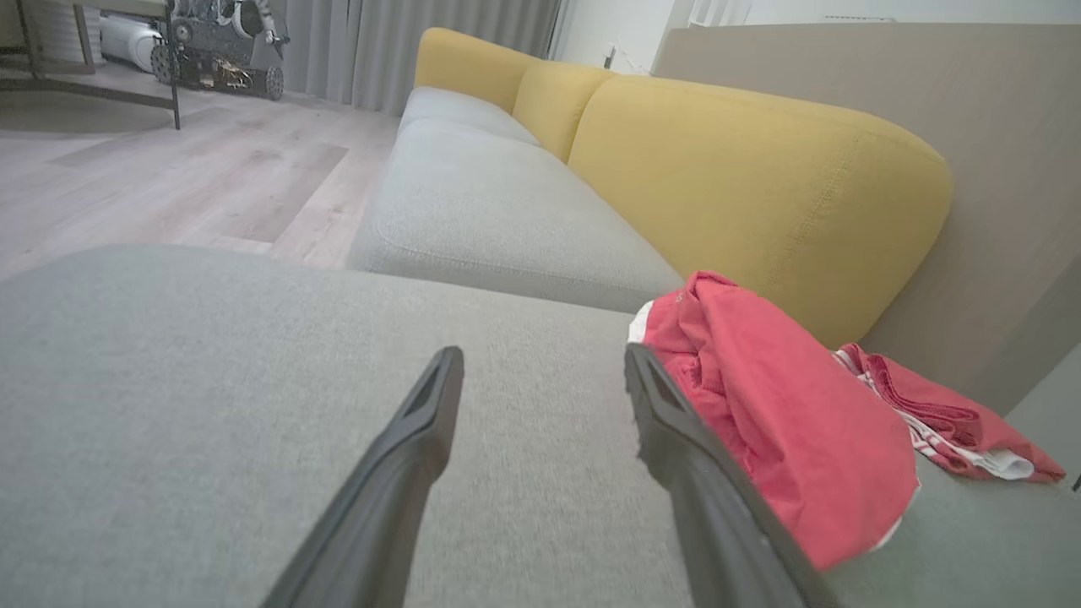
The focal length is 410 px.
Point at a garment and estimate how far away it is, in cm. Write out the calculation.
Pixel: (812, 433)
Edges: (687, 282), (891, 533)
Size in pixels = √((891 - 687)² + (533 - 282)²) = 323 px
True size ≈ 19.8 cm
Depth = focal length × true size / size in pixels = 410 × 19.8 / 323 = 25.1 cm
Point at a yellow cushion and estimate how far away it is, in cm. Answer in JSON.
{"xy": [782, 192], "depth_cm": 63.0}
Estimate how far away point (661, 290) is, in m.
0.68
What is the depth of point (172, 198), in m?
1.14
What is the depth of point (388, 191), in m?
0.70
